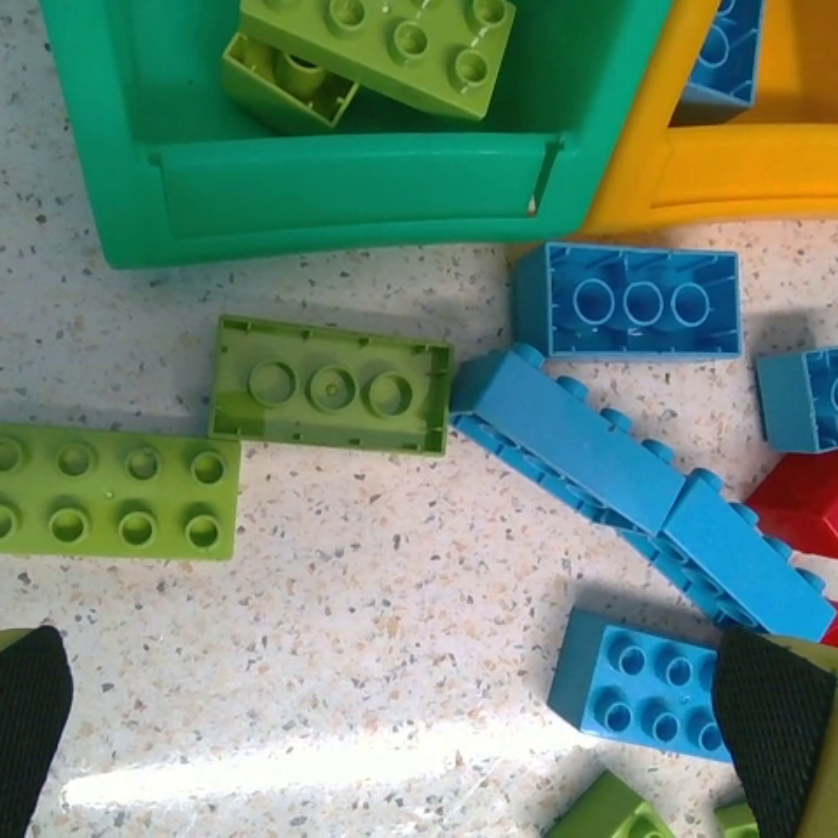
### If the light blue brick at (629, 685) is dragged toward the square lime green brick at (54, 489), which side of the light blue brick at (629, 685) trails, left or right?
Right.

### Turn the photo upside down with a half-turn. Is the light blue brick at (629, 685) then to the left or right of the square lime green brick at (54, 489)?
Left.

